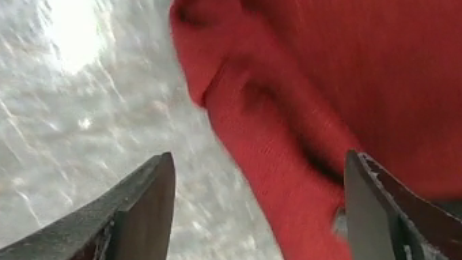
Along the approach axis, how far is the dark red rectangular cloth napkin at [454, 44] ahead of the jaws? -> About 3.5 in
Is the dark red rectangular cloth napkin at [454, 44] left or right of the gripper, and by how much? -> Right by 3.4 in
